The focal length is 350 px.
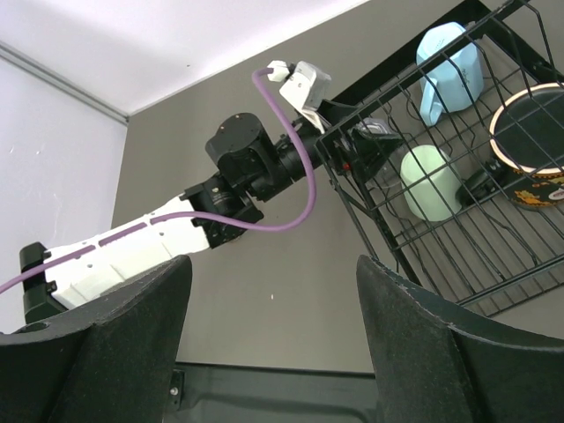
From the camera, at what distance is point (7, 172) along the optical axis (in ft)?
2.736

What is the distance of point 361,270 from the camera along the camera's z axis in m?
0.140

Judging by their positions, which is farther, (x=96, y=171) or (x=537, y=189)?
(x=96, y=171)

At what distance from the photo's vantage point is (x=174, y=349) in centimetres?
12.3

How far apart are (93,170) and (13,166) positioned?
203 mm

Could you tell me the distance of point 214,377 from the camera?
0.641m

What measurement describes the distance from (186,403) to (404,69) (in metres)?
0.731

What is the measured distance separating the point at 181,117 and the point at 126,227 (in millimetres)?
610

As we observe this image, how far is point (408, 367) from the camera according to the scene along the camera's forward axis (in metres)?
0.090

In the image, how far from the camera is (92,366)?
6.9 cm

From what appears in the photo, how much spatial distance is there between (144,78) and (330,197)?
68.5cm

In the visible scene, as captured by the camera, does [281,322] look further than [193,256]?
No

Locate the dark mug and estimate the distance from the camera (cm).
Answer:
(529,141), 35.6 cm

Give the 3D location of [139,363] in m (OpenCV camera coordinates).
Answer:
(-0.038, 0.040, 0.093)

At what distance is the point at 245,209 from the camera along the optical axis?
0.433 m

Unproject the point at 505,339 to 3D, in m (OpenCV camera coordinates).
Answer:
(0.042, 0.024, 0.064)

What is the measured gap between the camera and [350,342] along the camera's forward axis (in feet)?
1.744

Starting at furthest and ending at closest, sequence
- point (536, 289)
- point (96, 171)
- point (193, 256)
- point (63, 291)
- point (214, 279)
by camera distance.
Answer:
point (96, 171) → point (193, 256) → point (214, 279) → point (536, 289) → point (63, 291)
